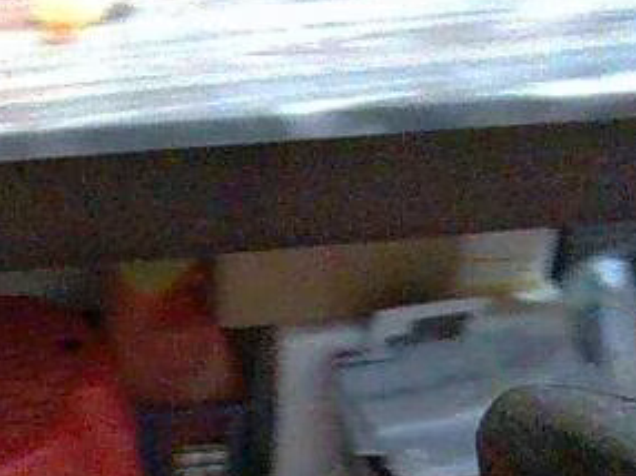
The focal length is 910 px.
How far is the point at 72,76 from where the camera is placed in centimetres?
52.5

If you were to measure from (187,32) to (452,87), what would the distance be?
0.21 meters

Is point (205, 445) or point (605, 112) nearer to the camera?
point (605, 112)

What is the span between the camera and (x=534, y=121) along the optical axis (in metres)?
0.51

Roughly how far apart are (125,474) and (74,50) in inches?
12.86

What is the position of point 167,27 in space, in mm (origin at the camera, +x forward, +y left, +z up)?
(646, 106, 147)

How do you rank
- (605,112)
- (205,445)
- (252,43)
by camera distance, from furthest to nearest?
(205,445)
(252,43)
(605,112)

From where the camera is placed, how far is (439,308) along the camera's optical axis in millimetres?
1066

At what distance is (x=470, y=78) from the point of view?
0.53 m

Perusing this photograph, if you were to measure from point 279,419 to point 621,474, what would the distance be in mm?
1054

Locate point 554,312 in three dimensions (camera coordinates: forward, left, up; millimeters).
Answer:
(1181, -292, -95)

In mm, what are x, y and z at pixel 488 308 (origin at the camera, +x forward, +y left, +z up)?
(1152, -206, -88)

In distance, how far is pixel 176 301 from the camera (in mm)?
1067

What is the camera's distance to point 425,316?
1.07m

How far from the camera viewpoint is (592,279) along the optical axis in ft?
4.01

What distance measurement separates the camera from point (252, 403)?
1.14 m

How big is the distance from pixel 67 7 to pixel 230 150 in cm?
23.3

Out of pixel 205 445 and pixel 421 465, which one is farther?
pixel 205 445

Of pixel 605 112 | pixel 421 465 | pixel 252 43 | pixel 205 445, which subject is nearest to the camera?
pixel 605 112

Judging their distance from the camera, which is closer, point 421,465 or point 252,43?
point 252,43

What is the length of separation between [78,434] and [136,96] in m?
0.29

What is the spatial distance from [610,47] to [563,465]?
1.789 feet

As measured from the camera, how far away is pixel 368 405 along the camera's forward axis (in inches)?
39.10
